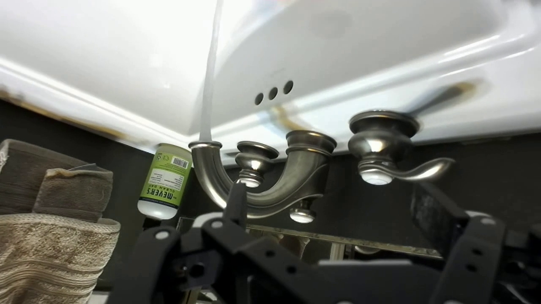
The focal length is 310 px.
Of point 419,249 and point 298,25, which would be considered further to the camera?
point 298,25

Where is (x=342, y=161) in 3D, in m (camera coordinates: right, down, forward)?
(0.085, 0.009, 0.375)

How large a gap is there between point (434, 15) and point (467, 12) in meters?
0.023

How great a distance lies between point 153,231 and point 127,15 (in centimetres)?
36.8

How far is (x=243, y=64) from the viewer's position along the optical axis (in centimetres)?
41.7

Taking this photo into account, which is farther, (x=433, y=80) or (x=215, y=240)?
(x=433, y=80)

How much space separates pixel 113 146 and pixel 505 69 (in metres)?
0.587

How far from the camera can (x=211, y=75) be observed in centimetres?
31.0

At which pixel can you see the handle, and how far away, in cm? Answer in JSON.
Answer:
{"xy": [427, 169], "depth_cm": 22.1}

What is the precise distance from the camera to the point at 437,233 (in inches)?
5.36

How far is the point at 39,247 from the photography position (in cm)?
44.5

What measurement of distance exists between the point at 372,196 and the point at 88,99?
1.276 ft

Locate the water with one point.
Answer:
(209, 84)

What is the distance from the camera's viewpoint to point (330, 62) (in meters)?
0.284

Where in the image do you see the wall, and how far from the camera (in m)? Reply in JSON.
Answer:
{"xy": [367, 215], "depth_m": 0.327}

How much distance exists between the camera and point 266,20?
399mm

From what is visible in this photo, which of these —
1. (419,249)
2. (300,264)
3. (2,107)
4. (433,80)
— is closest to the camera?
(300,264)

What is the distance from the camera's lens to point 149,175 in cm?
52.1

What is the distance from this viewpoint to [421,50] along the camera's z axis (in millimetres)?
215

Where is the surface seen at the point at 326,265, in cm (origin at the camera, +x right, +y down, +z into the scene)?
(1.7, 3.5, 9.8)
